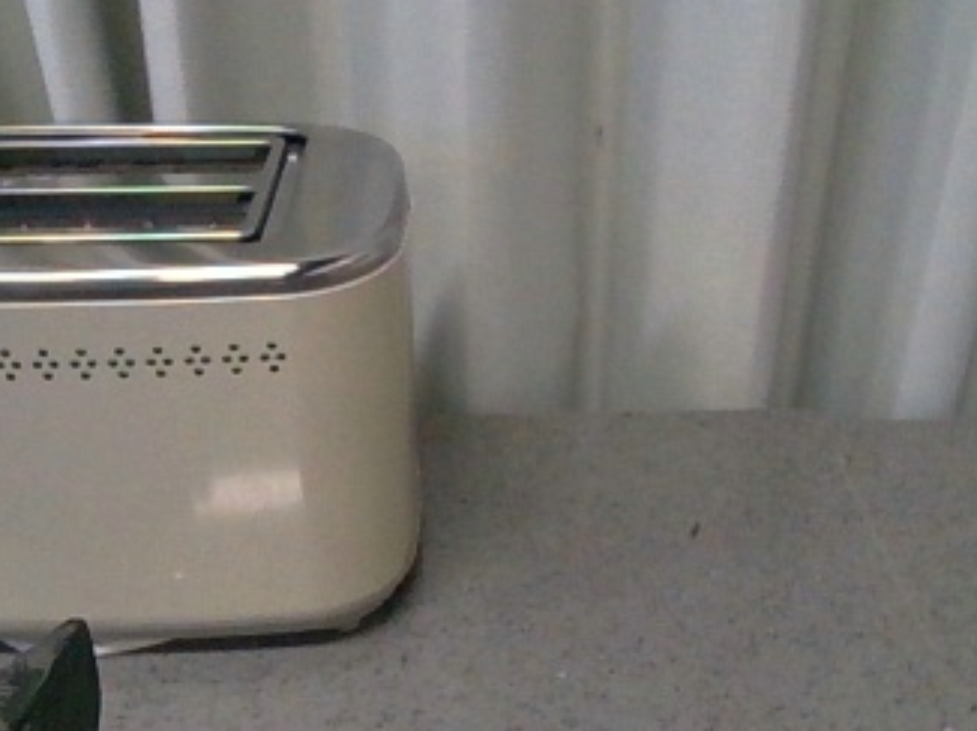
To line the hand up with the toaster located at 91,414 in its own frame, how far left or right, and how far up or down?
Left: 145 mm / down: 157 mm

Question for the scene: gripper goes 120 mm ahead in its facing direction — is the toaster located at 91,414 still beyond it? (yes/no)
Yes

